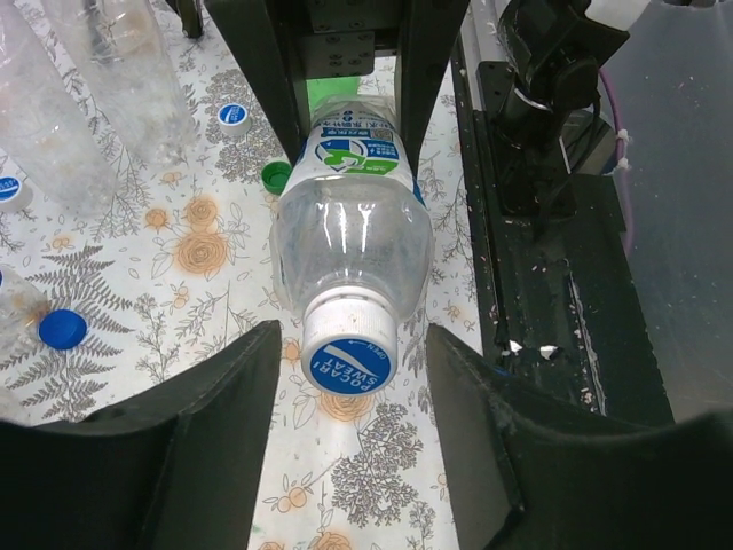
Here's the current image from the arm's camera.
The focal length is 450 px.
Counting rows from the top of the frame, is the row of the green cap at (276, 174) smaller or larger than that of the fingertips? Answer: smaller
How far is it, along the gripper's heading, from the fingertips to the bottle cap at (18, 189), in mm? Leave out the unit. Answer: 225
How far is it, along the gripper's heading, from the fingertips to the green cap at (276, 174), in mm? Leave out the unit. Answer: 260
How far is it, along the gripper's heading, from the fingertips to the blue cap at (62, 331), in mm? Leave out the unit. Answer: 103
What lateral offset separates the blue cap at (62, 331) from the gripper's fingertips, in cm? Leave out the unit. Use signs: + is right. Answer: -22.4
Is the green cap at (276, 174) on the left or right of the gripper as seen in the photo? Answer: left
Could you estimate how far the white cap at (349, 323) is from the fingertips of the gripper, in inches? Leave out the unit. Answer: 0.7
